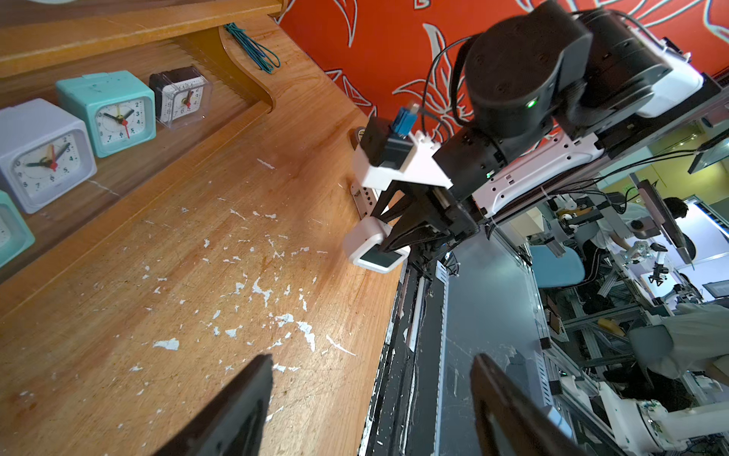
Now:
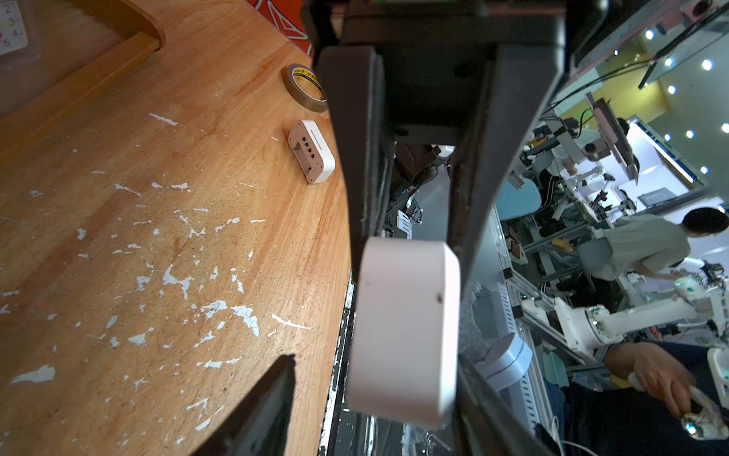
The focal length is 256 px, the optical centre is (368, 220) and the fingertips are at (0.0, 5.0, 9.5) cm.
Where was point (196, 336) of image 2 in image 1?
[269, 340]
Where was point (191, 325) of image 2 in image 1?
[267, 330]
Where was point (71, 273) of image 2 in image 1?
[197, 271]
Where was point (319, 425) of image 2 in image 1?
[356, 450]
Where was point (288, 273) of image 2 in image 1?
[341, 301]
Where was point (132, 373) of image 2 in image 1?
[224, 359]
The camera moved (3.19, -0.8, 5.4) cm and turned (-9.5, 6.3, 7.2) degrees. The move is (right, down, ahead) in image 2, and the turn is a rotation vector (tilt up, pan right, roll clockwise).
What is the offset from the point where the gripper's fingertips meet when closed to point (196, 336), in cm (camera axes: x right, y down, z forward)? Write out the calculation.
Same point in image 1: (269, 340)
Lens distortion: small
Corrected for the turn = (269, 340) rotated by (9.5, -6.3, -7.2) degrees = (256, 308)
Disparity in x = 256 − 196 = 60 px
Pixels from centre = 256 − 368 = -112 px
Depth = (focal length × move right − pixels from centre × move ahead) / disparity = (256 × 3.19 − (-112) × 5.4) / 60 = (816.64 − (-604.8)) / 60 = 1421.44 / 60 = 23.7 cm
Right of the camera ≈ -16.0 cm
Down from the camera ≈ 10.1 cm
From the fingertips = (right, down, depth) − fingertips = (-16.0, 10.1, 23.7) − (0.0, 5.0, 9.5) = (-16.0, 5.1, 14.2) cm
If I closed now, would that point be between the fingertips? no
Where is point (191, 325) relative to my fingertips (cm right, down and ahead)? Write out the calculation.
Same point in image 1: (267, 330)
Lens distortion: small
Corrected for the turn = (267, 330) rotated by (9.5, -6.3, -7.2) degrees = (252, 300)
Disparity in x = 252 − 191 = 61 px
Pixels from centre = 252 − 368 = -116 px
Depth = (focal length × move right − pixels from centre × move ahead) / disparity = (256 × 3.19 − (-116) × 5.4) / 61 = (816.64 − (-626.4)) / 61 = 1443.04 / 61 = 23.7 cm
Right of the camera ≈ -16.4 cm
Down from the camera ≈ 9.1 cm
From the fingertips = (right, down, depth) − fingertips = (-16.4, 9.1, 23.7) − (0.0, 5.0, 9.5) = (-16.4, 4.1, 14.2) cm
If I closed now, would that point be between the fingertips? no
